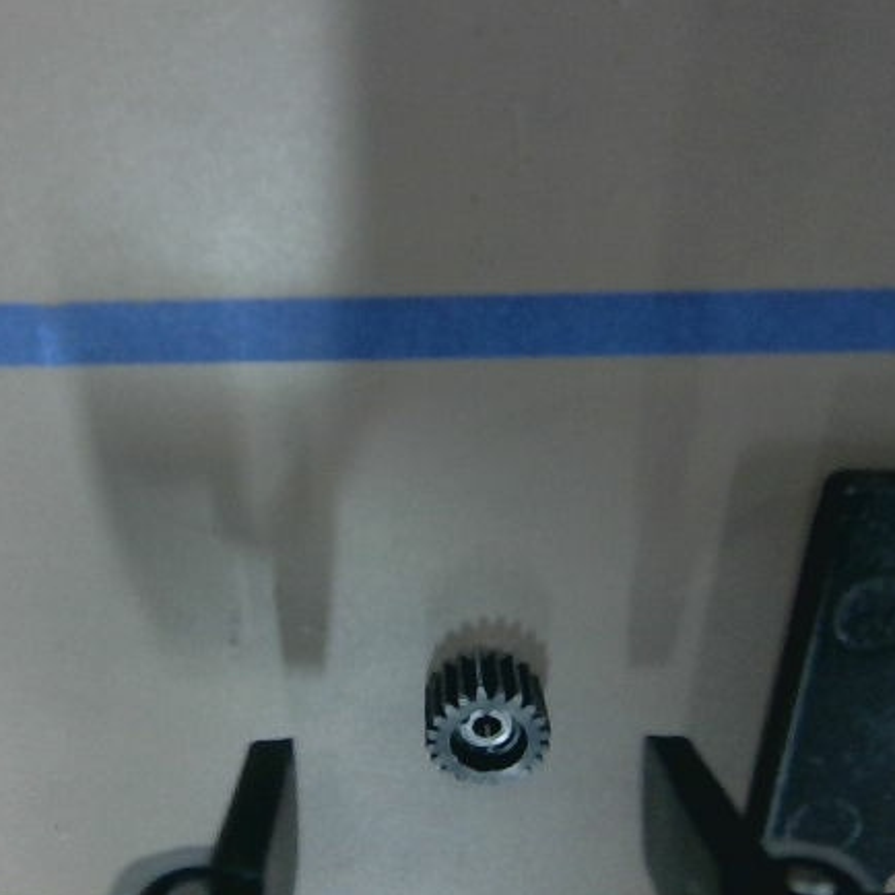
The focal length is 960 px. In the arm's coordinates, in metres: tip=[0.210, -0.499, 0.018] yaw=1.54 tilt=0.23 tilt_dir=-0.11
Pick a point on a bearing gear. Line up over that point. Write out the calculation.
Bearing gear: pixel (485, 714)
Spot straight below the gripper: (465, 758)
Offset right in the picture ≈ 0.004 m
Offset up in the picture ≈ 0.007 m
Picture right, in the arm's axes = (cos(yaw), sin(yaw)) = (cos(1.54), sin(1.54)) = (0.031, 1.000)
Picture up, in the arm's axes = (-sin(yaw), cos(yaw)) = (-1.000, 0.031)
Move = offset right * picture right + offset up * picture up = 0.004 * (0.031, 1.000) + 0.007 * (-1.000, 0.031) = (-0.007, 0.004) m
New position = tip + move = (0.210, -0.499) + (-0.007, 0.004) = (0.203, -0.495) m
Distance to move = sqrt((-0.007)^2 + 0.004^2) = 0.008 m
Lined up already (within 0.02 m)? 0.008 < 0.02, so yes
